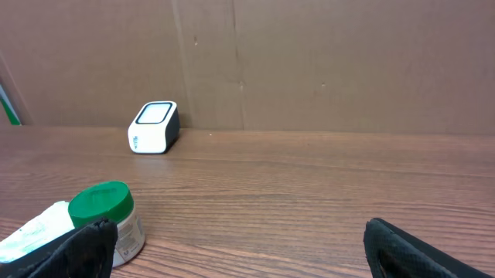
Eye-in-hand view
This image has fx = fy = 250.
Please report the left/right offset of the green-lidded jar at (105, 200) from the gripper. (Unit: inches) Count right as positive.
-6.4
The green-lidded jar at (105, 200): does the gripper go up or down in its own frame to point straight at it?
down
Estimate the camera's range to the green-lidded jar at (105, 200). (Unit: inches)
11.3
